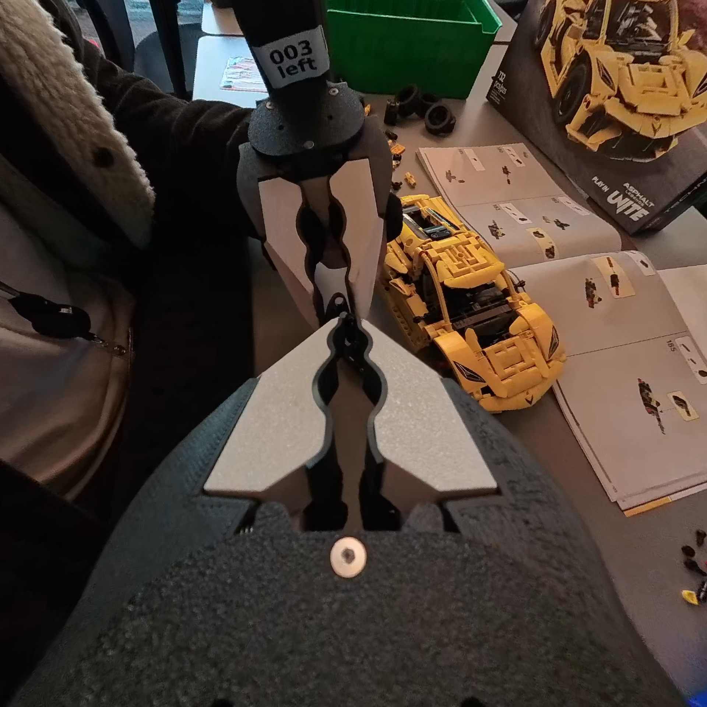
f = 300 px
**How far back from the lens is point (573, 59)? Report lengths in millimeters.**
The camera is 422 millimeters from point (573, 59).

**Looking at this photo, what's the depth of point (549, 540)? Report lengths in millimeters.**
It's 55 millimeters away.

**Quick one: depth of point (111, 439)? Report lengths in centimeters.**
Approximately 27.5 centimeters.

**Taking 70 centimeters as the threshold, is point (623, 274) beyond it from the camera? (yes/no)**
no

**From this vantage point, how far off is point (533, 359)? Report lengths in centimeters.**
27.1 centimeters, roughly.

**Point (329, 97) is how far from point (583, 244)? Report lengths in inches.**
It comes to 14.3 inches.

